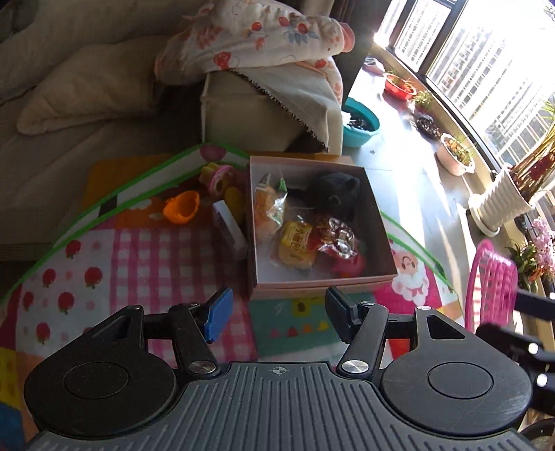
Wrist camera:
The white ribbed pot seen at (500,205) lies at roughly 44.9 in from the camera.
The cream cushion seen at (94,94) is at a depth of 17.2 in.
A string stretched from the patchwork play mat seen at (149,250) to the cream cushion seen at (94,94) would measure 17.4 in.
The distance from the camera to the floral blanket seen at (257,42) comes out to 14.6 in.
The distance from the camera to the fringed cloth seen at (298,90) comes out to 15.7 in.
